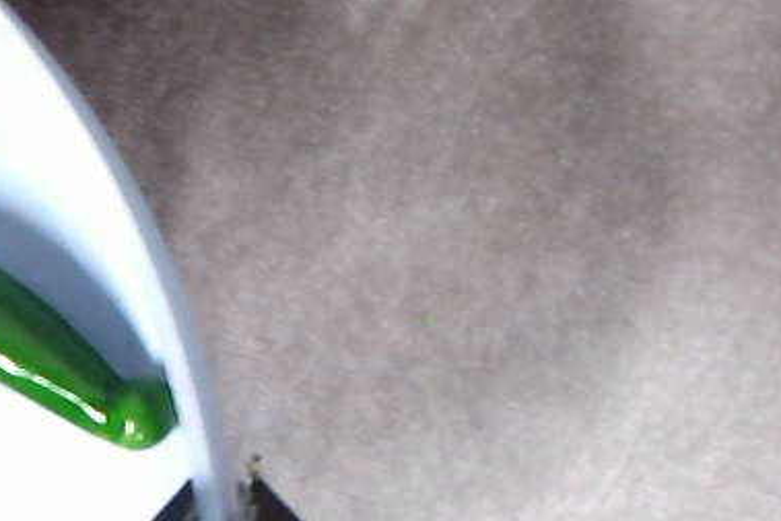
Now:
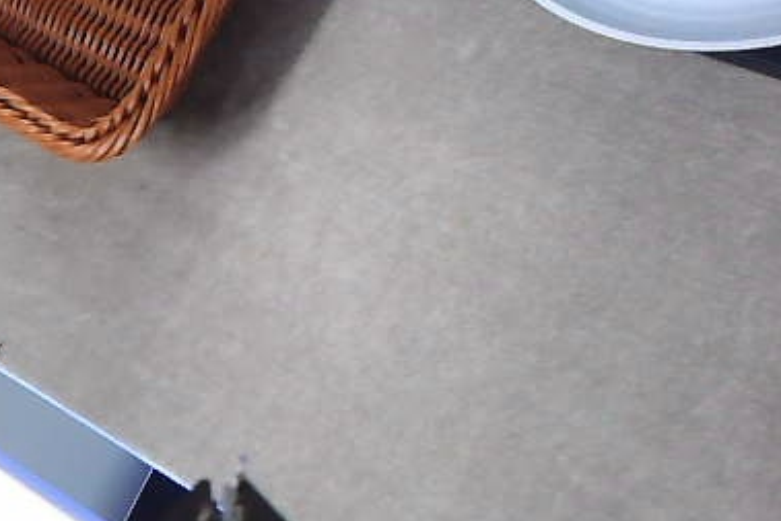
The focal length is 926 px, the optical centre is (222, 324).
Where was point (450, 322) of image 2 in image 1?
[448, 491]
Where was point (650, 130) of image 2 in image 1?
[735, 105]
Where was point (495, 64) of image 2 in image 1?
[421, 30]
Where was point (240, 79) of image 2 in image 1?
hidden
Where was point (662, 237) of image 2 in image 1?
out of view
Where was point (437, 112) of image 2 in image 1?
[344, 136]
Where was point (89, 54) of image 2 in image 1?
out of view
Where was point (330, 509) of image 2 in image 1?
out of view
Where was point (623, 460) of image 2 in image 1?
out of view
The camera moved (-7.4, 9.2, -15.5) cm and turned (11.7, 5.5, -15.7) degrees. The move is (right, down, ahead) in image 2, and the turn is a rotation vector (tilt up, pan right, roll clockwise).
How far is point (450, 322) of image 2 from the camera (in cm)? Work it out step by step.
Same point in image 1: (448, 491)
Lens distortion: small
Corrected for the turn = (448, 491) rotated by (-11.7, -5.5, 15.7) degrees = (286, 737)
Disparity in y = 737 - 322 = 415 px
Pixels from centre = 737 - 324 = 413 px
Depth = (focal length · move down - pixels from centre · move ahead) / disparity = (926 · 9.2 - 413 · (-15.5)) / 415 = (8519.2 - (-6401.5)) / 415 = 14920.7 / 415 = 36.0 cm
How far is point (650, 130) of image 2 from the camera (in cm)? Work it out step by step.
Same point in image 1: (735, 105)
Lens distortion: small
Corrected for the turn = (735, 105) rotated by (-11.7, -5.5, 15.7) degrees = (632, 427)
Disparity in y = 427 - 130 = 297 px
Pixels from centre = 427 - 324 = 103 px
Depth = (focal length · move down - pixels from centre · move ahead) / disparity = (926 · 9.2 - 103 · (-15.5)) / 297 = (8519.2 - (-1596.5)) / 297 = 10115.7 / 297 = 34.1 cm
